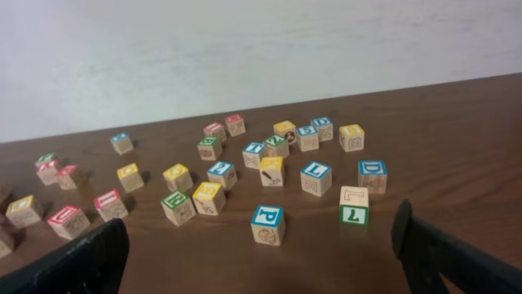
Before I do anything, I need to know how wide the green-faced cube at (176, 203) is. [cm]
=> 3.7 centimetres
how wide the yellow-topped cube at (209, 198) is (cm)?
=> 4.2 centimetres
